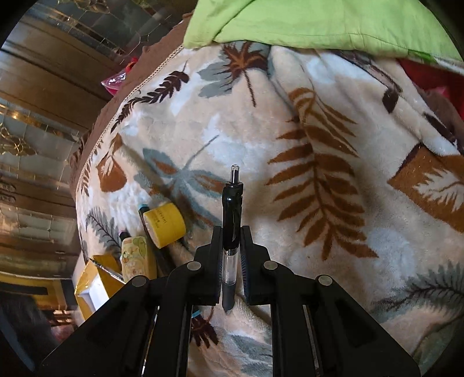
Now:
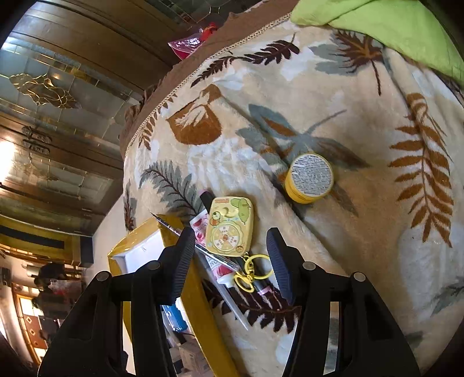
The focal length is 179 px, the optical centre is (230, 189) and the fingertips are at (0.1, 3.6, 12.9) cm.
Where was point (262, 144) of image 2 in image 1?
[148, 188]
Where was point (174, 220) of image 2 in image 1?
[107, 259]
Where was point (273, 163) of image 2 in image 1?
[158, 203]
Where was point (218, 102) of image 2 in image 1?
[119, 152]
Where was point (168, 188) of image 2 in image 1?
[101, 231]
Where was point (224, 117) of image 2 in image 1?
[123, 166]
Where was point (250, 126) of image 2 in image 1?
[139, 172]
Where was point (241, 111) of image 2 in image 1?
[137, 156]
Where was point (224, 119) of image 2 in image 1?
[124, 168]
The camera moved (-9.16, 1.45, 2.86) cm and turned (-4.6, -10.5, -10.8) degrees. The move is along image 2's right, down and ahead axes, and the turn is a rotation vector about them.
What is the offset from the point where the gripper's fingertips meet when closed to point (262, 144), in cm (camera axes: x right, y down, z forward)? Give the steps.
Same point in image 1: (148, 188)
Lens distortion: too large to triangulate
Depth ≈ 18.5 cm
Right of the camera ≈ 3.4 cm
Down from the camera ≈ -4.8 cm
Offset = (right, down, depth) - fingertips = (3.4, -4.8, 18.5) - (0.1, 3.6, 12.9) = (3.3, -8.4, 5.6) cm
If I closed now, would that point be between the fingertips? no
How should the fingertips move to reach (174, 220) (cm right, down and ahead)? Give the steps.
Same point in image 1: (107, 259)
Lens distortion: too large to triangulate
Depth ≈ 23.5 cm
Right of the camera ≈ -7.7 cm
Down from the camera ≈ 4.3 cm
Offset = (right, down, depth) - fingertips = (-7.7, 4.3, 23.5) - (0.1, 3.6, 12.9) = (-7.8, 0.7, 10.6) cm
If I closed now, would that point be between the fingertips? no
